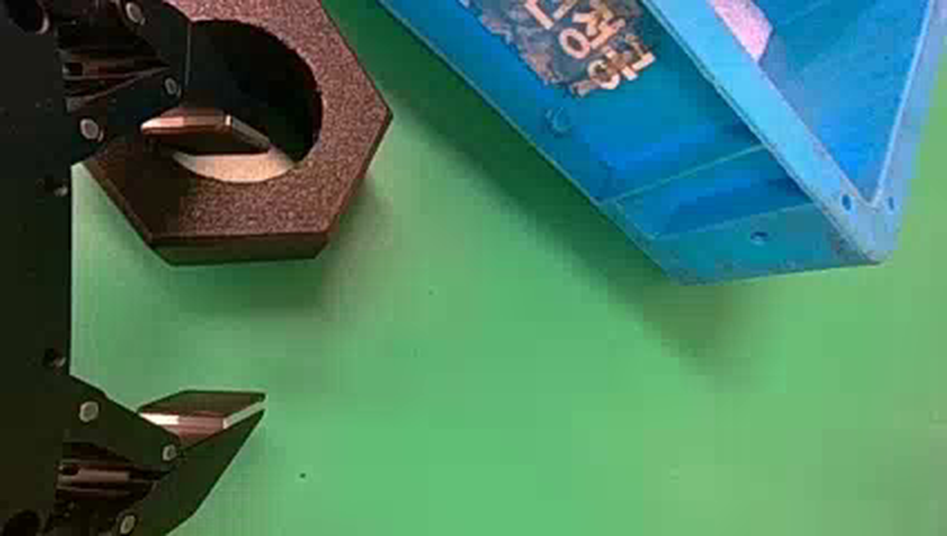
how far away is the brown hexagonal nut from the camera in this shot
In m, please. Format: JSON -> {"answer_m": 0.156}
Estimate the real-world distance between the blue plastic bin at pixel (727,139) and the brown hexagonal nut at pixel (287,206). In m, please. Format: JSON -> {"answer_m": 0.165}
